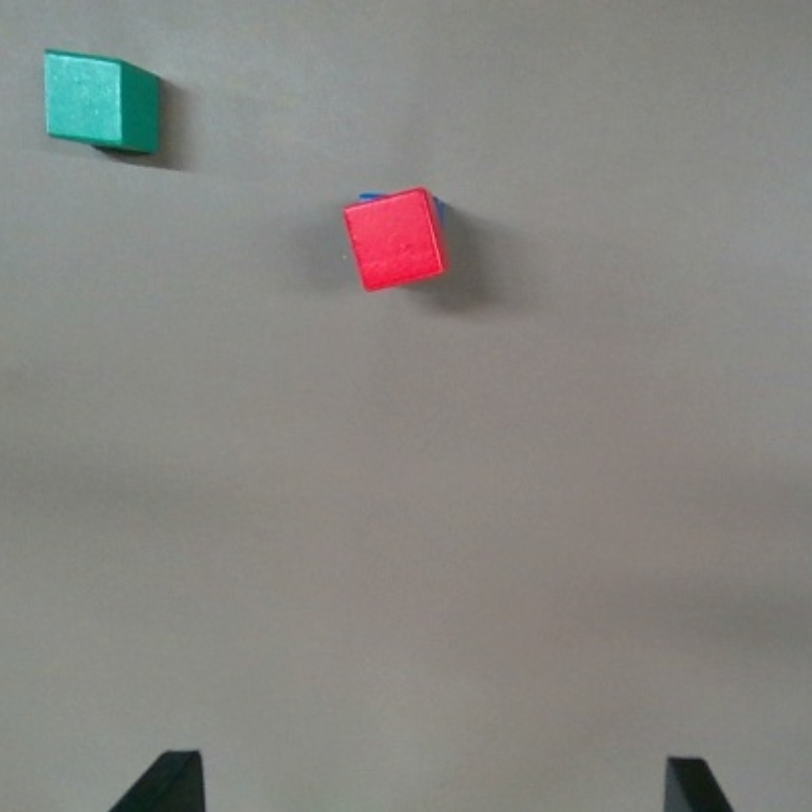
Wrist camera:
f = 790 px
Width-wise, the red block at pixel (396, 238) comes in at 5.1 centimetres.
As the crow flies, the green cube at pixel (104, 102) to the red block at pixel (396, 238) is 20.9 centimetres.
